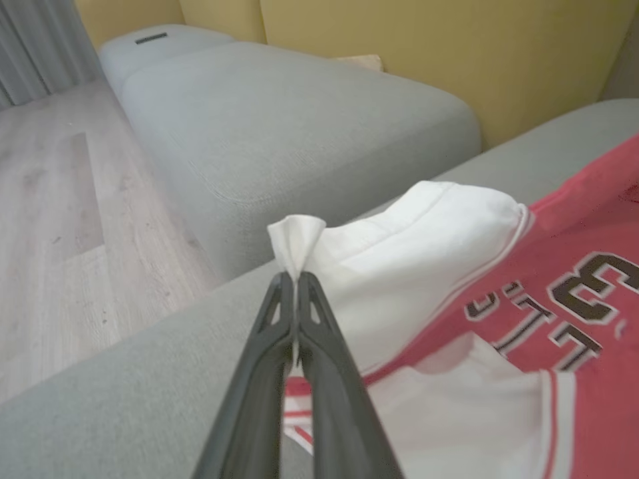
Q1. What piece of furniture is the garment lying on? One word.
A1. Sofa

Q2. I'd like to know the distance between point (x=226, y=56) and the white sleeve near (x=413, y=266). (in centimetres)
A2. Measured in 3D, the distance from point (x=226, y=56) to the white sleeve near (x=413, y=266) is 112.3 centimeters.

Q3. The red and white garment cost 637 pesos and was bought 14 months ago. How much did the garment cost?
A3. The garment cost 637 pesos.

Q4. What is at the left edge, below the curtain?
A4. A pale wooden floor

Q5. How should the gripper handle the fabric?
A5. Pinch a fold gently and lift it slowly so it doesn't snag or stretch.

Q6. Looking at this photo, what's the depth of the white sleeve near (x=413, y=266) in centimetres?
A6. The white sleeve near (x=413, y=266) lies at roughly 14.6 centimeters from the camera.

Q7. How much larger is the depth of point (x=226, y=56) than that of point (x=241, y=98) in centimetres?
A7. Along the optical axis, point (x=226, y=56) is offset behind point (x=241, y=98) by 32.2 centimeters.

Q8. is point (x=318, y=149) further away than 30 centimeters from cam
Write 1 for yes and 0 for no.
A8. 1

